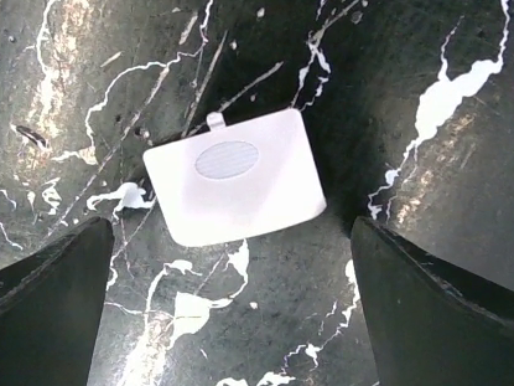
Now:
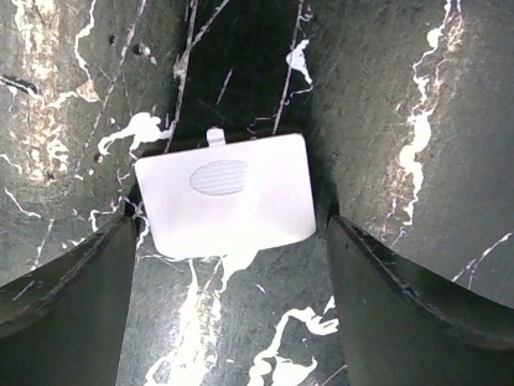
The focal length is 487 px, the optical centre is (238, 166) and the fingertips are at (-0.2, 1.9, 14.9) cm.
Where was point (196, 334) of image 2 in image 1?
[137, 381]
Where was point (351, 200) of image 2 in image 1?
[297, 294]
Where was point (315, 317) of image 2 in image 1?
out of view
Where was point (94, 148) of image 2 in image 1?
[83, 202]
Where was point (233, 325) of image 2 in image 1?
[172, 381]
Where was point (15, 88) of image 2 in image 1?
[27, 138]
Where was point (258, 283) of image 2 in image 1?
[202, 348]
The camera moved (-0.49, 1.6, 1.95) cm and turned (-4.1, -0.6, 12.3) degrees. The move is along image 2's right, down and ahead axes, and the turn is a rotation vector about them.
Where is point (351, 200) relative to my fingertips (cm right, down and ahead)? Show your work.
Same point in image 1: (297, 294)
Lens distortion: small
With the camera's turn undone = (297, 294) rotated by (4.1, 0.6, -12.3) degrees = (323, 242)
Parallax in y = 242 - 200 = 42 px
Pixels from centre = 242 - 166 = 76 px
Depth = (focal length · move down - pixels from centre · move ahead) / parallax = (487 · 1.6 - 76 · 1.95) / 42 = (779.2 - 148.2) / 42 = 631 / 42 = 15.0 cm
Right of the camera = (x - centre x) · depth / focal length = (351 - 238) · 15.0 / 487 = 3.5 cm
Down from the camera = (y - centre y) · depth / focal length = (200 - 166) · 15.0 / 487 = 1.0 cm
Offset = (right, down, depth) - fingertips = (3.5, 1.0, 15.0) - (-0.2, 1.9, 14.9) = (3.7, -0.9, 0.1) cm
Between the fingers? maybe
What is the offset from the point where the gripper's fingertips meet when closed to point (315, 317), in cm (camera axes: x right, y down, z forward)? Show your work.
Same point in image 1: out of view, so can't triangulate
Estimated depth ≈ 16.9 cm
Right of the camera = (x - centre x) · depth / focal length = (315 - 238) · 16.9 / 487 = 2.7 cm
Down from the camera = (y - centre y) · depth / focal length = (317 - 166) · 16.9 / 487 = 5.2 cm
Offset = (right, down, depth) - fingertips = (2.7, 5.2, 16.9) - (-0.2, 1.9, 14.9) = (2.9, 3.3, 2.0) cm
Between the fingers? no
